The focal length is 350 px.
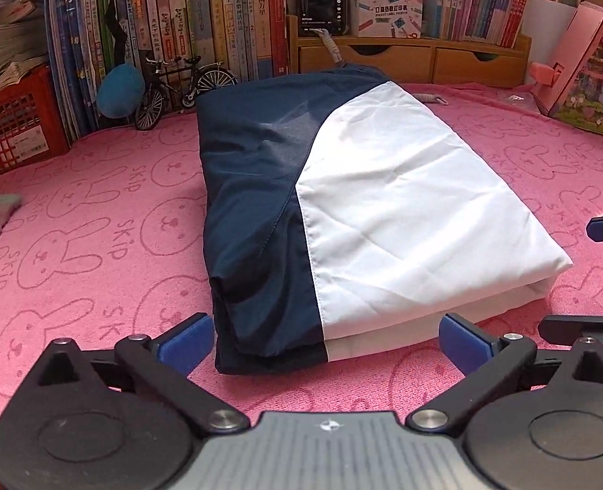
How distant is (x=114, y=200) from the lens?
1.021ft

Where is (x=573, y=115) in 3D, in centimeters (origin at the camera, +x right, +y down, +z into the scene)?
(46.7, -22.4, 43.6)

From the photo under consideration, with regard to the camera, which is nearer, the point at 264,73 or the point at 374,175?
the point at 374,175

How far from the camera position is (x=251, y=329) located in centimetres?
16.3

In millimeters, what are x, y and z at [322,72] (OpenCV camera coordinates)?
(18, -169, 312)

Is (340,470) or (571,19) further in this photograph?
(571,19)

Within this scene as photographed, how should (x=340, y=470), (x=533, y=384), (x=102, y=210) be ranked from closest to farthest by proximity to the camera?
(x=340, y=470) < (x=533, y=384) < (x=102, y=210)

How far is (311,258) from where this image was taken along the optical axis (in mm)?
191

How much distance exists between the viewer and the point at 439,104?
1.554 feet

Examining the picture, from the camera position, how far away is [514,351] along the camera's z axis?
0.263ft

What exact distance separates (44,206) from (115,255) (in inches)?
6.38

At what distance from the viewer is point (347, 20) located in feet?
1.511

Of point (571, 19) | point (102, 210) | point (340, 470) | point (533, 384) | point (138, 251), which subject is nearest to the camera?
point (340, 470)

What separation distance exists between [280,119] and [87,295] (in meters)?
0.199

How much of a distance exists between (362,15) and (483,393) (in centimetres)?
53.1

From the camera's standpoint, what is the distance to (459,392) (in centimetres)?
6.6

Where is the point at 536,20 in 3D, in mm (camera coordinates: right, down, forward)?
(454, -444, 460)

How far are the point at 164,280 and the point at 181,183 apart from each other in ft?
0.418

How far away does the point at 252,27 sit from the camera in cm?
44.5

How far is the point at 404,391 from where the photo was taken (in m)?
0.170

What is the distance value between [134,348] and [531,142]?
0.503 m

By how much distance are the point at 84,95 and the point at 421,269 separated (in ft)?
1.600
